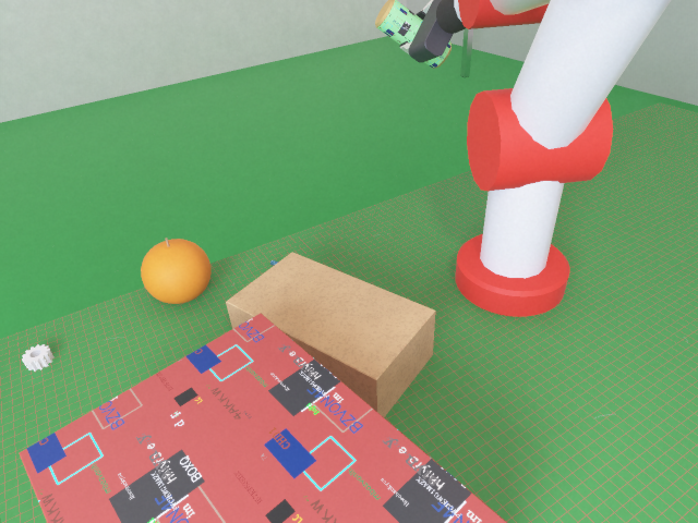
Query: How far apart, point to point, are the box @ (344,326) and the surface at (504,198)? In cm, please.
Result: 19.6
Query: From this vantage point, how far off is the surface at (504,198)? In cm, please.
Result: 48.2
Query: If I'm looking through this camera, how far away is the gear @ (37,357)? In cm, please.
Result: 50.1
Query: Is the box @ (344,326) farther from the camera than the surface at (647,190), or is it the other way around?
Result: surface at (647,190)
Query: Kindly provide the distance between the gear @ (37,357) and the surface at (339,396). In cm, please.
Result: 34.4
